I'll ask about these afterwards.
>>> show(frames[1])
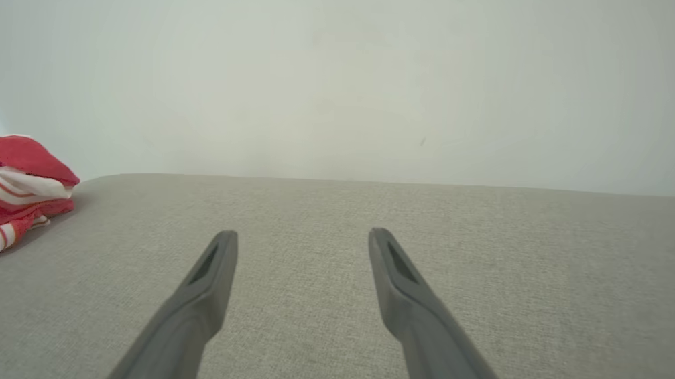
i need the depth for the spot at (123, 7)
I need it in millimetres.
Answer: 611 mm
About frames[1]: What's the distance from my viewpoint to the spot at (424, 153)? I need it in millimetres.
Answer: 544 mm
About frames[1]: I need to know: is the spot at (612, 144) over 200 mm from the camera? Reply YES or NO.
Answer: YES
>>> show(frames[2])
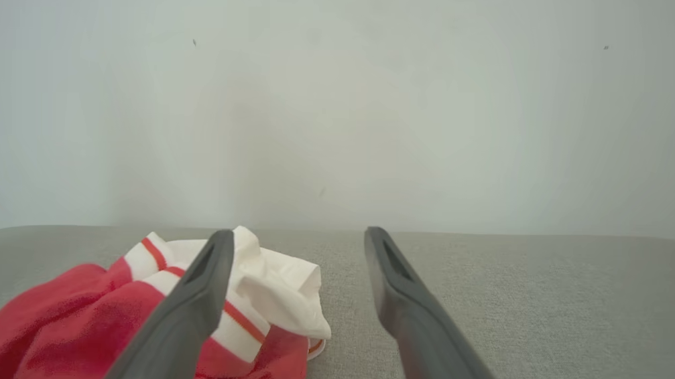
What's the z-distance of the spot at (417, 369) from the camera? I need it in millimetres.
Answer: 67 mm
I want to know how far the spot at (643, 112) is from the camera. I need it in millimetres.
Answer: 477 mm
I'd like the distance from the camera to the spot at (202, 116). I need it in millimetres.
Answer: 562 mm
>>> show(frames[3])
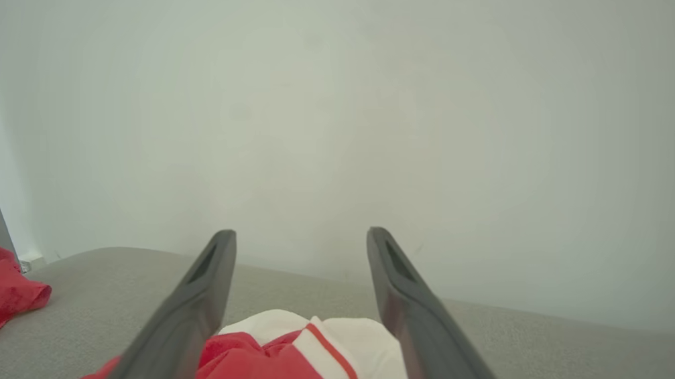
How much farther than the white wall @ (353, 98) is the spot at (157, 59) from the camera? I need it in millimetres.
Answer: 121 mm
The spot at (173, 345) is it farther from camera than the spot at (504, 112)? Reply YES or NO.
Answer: NO
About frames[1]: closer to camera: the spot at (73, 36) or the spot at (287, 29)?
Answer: the spot at (287, 29)
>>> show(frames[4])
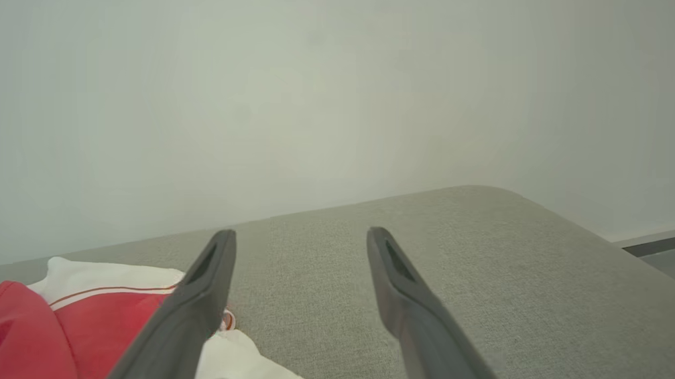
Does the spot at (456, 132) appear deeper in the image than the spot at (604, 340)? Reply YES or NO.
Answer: YES
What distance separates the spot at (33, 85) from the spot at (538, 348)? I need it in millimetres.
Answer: 803 mm
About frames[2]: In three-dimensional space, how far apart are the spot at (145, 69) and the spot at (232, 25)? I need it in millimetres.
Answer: 170 mm
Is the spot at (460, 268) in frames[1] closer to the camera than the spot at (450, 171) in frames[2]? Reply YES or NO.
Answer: YES
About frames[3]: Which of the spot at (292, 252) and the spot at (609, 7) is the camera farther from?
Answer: the spot at (292, 252)
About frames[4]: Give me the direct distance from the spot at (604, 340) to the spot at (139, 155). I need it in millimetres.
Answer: 698 mm
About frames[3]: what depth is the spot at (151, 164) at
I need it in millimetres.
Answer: 715 mm
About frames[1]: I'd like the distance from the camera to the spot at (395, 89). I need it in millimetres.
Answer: 522 mm
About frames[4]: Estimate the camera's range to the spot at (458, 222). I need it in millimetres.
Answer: 415 mm
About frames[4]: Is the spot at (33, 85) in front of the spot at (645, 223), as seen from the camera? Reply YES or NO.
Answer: YES
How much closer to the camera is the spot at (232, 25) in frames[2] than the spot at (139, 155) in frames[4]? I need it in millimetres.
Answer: 87 mm
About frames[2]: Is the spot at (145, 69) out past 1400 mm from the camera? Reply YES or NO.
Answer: NO
